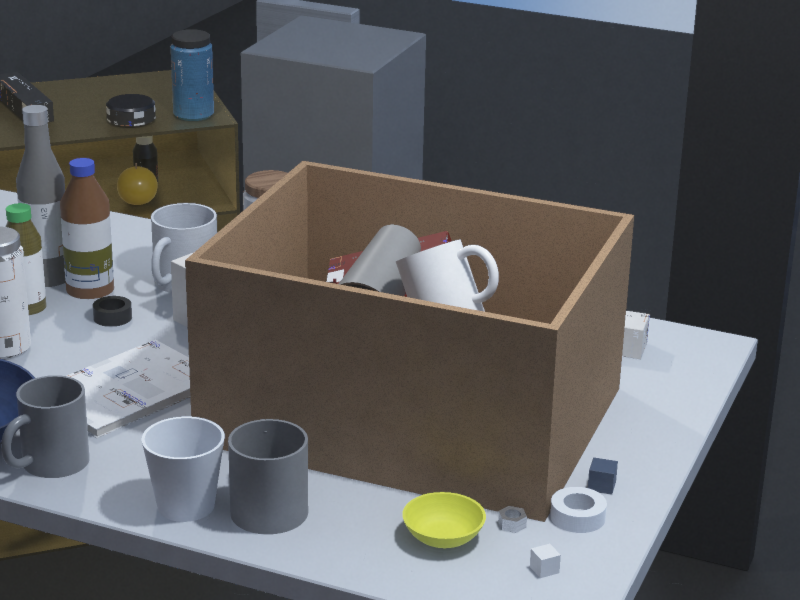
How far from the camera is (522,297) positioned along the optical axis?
200.7 cm

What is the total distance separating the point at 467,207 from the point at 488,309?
12.8 centimetres

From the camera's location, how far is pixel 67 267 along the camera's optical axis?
2.196m

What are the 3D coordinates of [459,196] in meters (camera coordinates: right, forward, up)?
(0.068, 1.982, 0.118)

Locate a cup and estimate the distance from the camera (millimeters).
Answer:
(184, 466), 1717 millimeters

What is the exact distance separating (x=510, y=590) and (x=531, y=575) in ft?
0.109

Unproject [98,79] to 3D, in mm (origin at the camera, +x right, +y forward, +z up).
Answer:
(-562, 3248, 411)

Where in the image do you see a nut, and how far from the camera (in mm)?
(512, 519), 1749 mm

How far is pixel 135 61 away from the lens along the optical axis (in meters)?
5.882

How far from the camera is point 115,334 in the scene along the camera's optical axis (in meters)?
2.120

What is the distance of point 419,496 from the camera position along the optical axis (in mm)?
1761

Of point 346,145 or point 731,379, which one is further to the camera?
point 346,145

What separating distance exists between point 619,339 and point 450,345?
31.7 cm

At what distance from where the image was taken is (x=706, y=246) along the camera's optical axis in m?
3.049

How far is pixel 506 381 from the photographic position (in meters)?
1.717

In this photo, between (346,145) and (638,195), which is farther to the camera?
(638,195)

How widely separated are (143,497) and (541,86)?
4.104 m

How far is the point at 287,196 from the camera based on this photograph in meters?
1.999

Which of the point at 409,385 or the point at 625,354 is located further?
the point at 625,354
